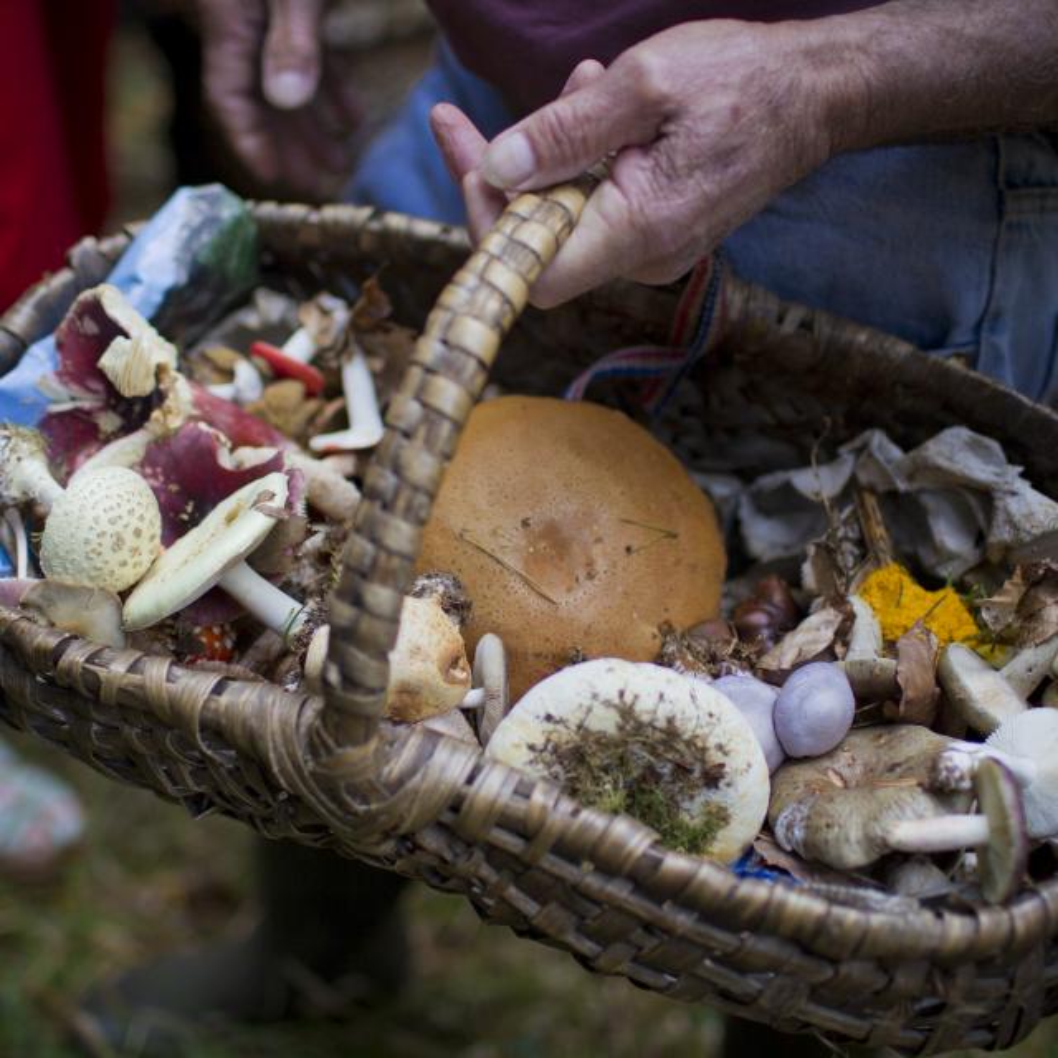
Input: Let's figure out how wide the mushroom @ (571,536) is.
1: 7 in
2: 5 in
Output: 2: 5 in
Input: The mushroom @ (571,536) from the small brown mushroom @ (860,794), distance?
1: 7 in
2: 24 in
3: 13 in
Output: 1: 7 in
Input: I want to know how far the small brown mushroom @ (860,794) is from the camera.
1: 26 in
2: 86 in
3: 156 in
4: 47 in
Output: 1: 26 in
